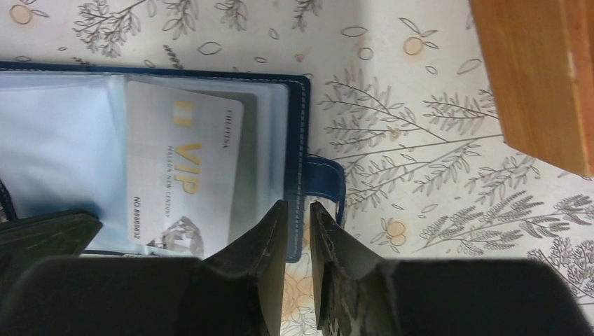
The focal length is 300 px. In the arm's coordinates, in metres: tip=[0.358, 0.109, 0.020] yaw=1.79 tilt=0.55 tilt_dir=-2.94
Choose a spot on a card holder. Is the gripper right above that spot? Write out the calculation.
Card holder: pixel (314, 174)
Spot straight below the gripper: (298, 198)
Offset right in the picture ≈ 0.009 m
Offset up in the picture ≈ 0.011 m
Picture right, in the arm's axes = (cos(yaw), sin(yaw)) = (cos(1.79), sin(1.79)) = (-0.217, 0.976)
Picture up, in the arm's axes = (-sin(yaw), cos(yaw)) = (-0.976, -0.217)
Move = offset right × picture right + offset up × picture up = 0.009 × (-0.217, 0.976) + 0.011 × (-0.976, -0.217) = (-0.013, 0.006) m
Target = tip + move = (0.358, 0.109) + (-0.013, 0.006) = (0.345, 0.115) m
Length of the move = √((-0.013)² + 0.006²) = 0.014 m
Lined up (within 0.02 m)? 0.014 < 0.02, so yes
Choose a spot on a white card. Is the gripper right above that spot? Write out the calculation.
White card: pixel (184, 122)
Spot straight below the gripper: (298, 198)
Offset right in the picture ≈ -0.051 m
Offset up in the picture ≈ 0.042 m
Picture right, in the arm's axes = (cos(yaw), sin(yaw)) = (cos(1.79), sin(1.79)) = (-0.217, 0.976)
Picture up, in the arm's axes = (-sin(yaw), cos(yaw)) = (-0.976, -0.217)
Move = offset right × picture right + offset up × picture up = -0.051 × (-0.217, 0.976) + 0.042 × (-0.976, -0.217) = (-0.030, -0.059) m
Target = tip + move = (0.358, 0.109) + (-0.030, -0.059) = (0.328, 0.050) m
Length of the move = √((-0.030)² + (-0.059)²) = 0.066 m
Lined up (within 0.02 m)? 0.066 ≥ 0.02, so no
